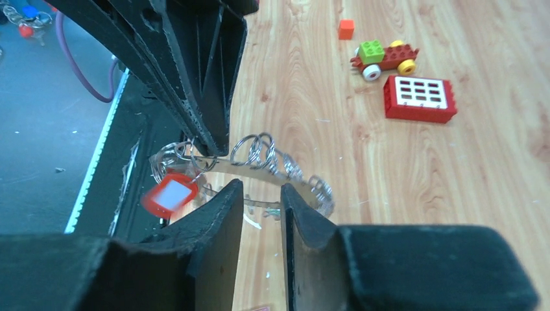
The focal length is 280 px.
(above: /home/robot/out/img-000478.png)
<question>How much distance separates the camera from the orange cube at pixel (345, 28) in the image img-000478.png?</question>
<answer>0.516 m</answer>
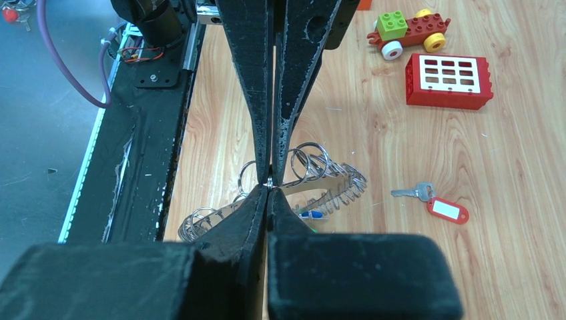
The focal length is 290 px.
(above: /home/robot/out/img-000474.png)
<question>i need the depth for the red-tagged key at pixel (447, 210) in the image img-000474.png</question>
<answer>0.340 m</answer>
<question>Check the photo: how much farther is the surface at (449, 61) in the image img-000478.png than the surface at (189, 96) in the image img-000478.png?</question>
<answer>0.371 m</answer>
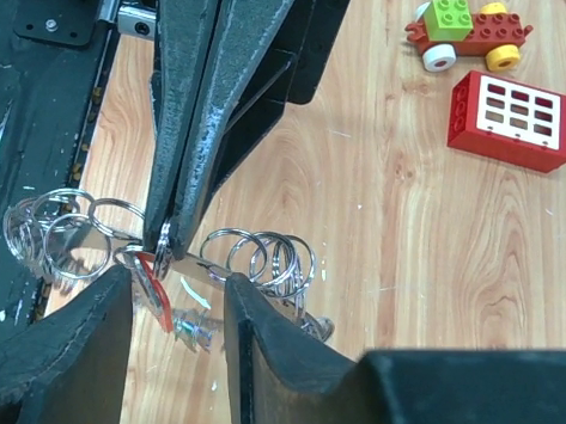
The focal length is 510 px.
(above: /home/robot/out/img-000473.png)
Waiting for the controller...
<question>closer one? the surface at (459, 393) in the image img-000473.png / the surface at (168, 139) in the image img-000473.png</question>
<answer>the surface at (459, 393) in the image img-000473.png</answer>
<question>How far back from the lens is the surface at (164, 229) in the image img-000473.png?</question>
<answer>0.142 m</answer>
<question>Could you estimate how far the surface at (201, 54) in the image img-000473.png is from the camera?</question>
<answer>0.136 m</answer>
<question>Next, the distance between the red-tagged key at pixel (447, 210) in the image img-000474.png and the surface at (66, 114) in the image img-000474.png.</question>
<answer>0.552 m</answer>
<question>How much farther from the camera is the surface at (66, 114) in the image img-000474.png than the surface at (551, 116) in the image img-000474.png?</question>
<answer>0.058 m</answer>
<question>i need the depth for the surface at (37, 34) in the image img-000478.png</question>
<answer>0.548 m</answer>
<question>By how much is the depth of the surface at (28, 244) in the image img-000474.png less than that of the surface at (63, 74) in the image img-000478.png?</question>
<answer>0.135 m</answer>
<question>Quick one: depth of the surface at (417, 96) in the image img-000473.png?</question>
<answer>0.511 m</answer>
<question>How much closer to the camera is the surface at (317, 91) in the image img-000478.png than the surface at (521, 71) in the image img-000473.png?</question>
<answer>0.072 m</answer>
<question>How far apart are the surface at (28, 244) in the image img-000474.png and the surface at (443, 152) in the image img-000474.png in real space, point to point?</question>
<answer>0.552 m</answer>
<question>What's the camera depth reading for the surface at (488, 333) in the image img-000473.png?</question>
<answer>0.448 m</answer>
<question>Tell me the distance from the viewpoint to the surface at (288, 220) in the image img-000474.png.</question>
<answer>0.098 m</answer>
